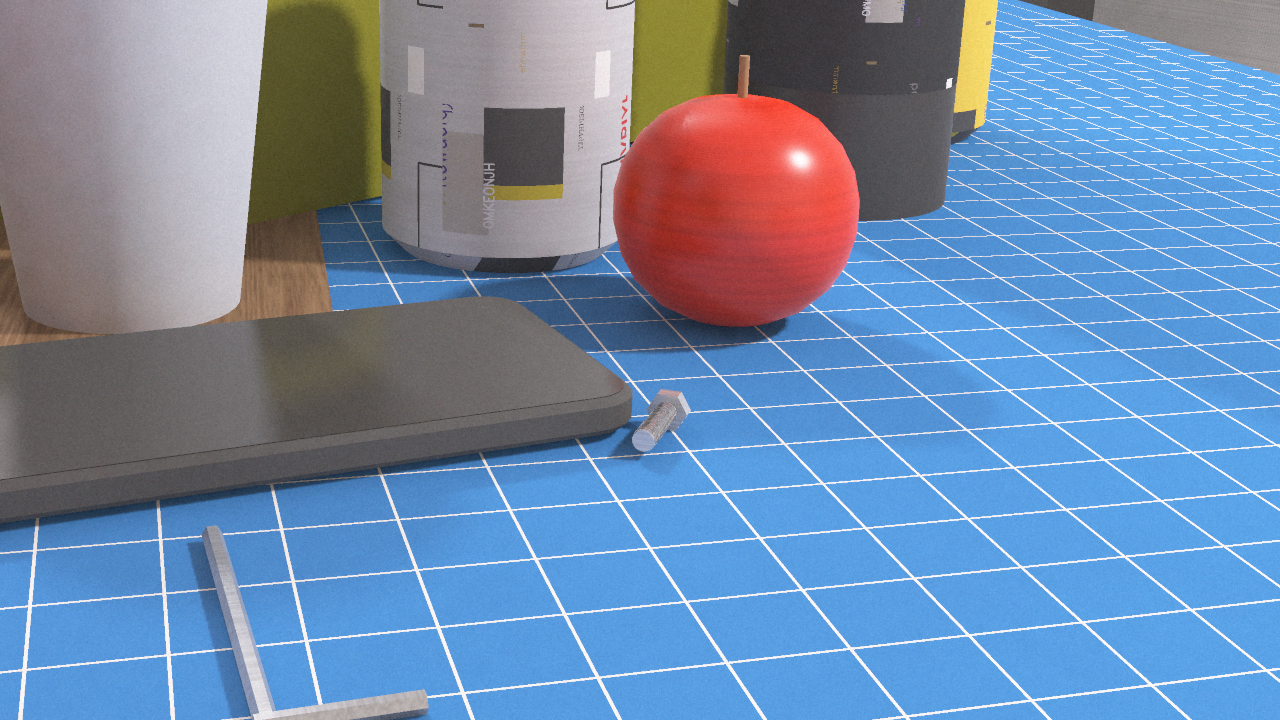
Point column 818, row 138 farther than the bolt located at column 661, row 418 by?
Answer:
5.8 cm
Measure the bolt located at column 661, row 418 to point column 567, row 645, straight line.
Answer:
8.8 cm
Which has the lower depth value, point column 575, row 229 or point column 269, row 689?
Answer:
Point column 269, row 689
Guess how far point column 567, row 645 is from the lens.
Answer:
27.3 cm
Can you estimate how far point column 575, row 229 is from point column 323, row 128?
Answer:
9.7 cm
